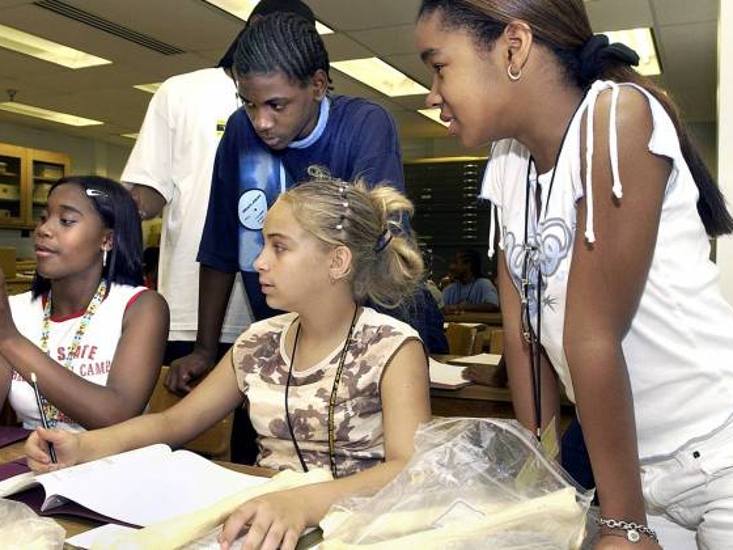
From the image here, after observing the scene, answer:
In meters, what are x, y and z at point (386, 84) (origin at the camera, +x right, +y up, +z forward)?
(0.17, 1.62, 6.65)

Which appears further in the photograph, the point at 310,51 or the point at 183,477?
the point at 310,51

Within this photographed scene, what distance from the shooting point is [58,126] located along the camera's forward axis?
846 cm

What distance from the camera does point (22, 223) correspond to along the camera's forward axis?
8.20m

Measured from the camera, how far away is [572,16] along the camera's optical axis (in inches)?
36.4

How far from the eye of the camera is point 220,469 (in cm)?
111

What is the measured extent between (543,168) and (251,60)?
70cm

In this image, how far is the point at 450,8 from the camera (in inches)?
37.0

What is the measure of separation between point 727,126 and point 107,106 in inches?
250

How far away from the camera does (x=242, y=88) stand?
4.92ft

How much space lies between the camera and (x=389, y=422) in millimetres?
1274

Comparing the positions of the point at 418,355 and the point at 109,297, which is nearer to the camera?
the point at 418,355

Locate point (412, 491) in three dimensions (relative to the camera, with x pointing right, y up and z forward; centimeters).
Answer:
(5, -22, 81)

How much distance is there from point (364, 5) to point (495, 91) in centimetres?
368

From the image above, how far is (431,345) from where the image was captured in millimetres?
1743

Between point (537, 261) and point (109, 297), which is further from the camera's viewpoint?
point (109, 297)

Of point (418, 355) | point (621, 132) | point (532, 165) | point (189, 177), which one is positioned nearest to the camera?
point (621, 132)

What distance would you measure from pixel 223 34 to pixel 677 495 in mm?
4529

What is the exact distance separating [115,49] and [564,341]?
508 cm

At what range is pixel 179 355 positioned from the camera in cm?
217

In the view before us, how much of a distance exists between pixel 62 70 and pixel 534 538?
5964 mm

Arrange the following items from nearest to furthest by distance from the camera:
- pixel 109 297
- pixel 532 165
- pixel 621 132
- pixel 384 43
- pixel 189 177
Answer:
1. pixel 621 132
2. pixel 532 165
3. pixel 109 297
4. pixel 189 177
5. pixel 384 43

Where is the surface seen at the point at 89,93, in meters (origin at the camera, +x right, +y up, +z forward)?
(-2.38, 1.56, 6.64)
